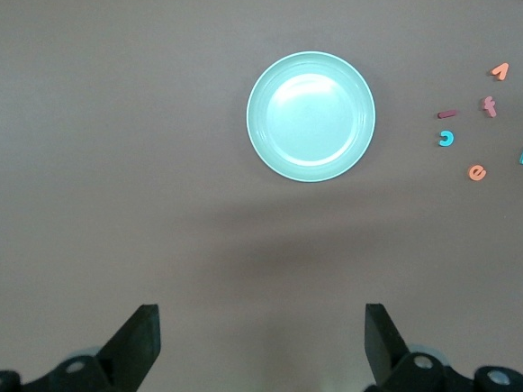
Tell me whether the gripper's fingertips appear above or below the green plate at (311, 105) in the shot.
The gripper's fingertips appear below the green plate at (311, 105) in the shot.

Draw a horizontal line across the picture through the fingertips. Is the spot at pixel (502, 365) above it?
No.

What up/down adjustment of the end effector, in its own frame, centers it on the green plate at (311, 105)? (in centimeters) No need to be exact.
Move 14 centimeters up.

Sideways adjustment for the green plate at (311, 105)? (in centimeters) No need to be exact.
Something like 5 centimeters to the right.

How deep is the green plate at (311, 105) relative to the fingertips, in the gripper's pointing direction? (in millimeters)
399 millimeters ahead.

